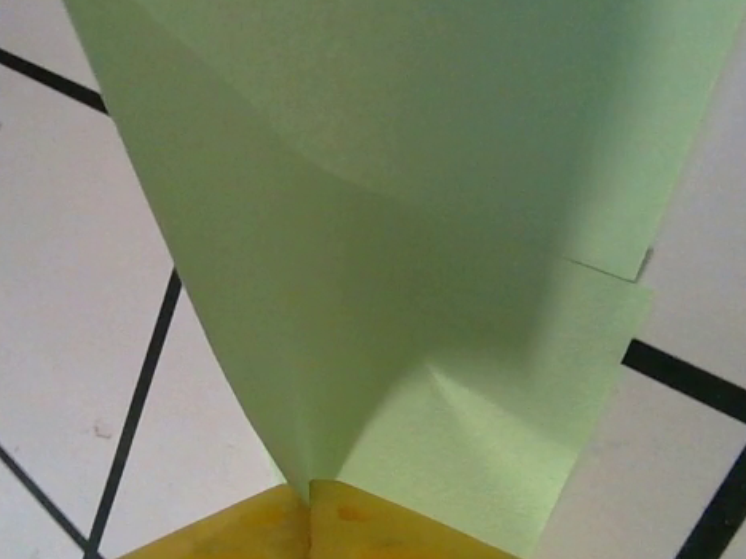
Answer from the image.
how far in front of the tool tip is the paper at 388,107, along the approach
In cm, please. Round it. 4
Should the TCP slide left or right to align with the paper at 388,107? right
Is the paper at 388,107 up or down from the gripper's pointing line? up
